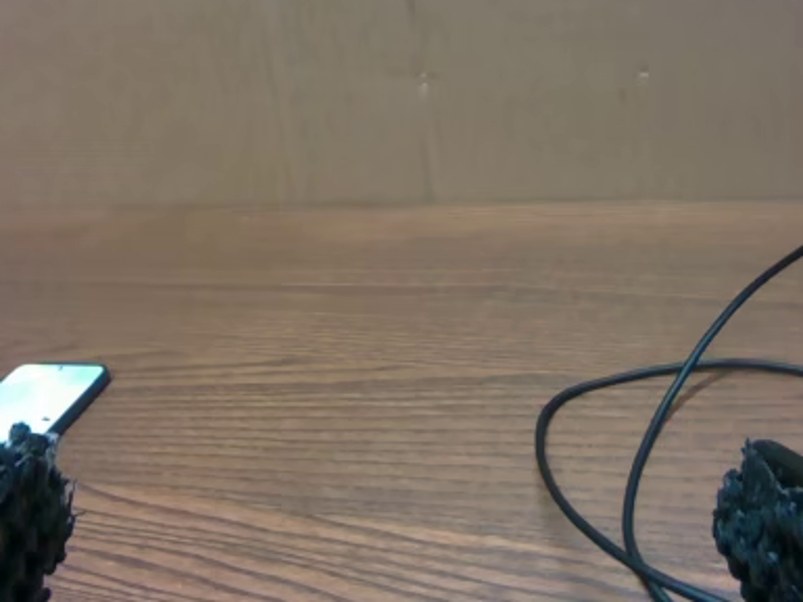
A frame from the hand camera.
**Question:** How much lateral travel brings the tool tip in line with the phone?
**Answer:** left 235 millimeters

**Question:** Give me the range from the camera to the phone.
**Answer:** around 433 millimeters

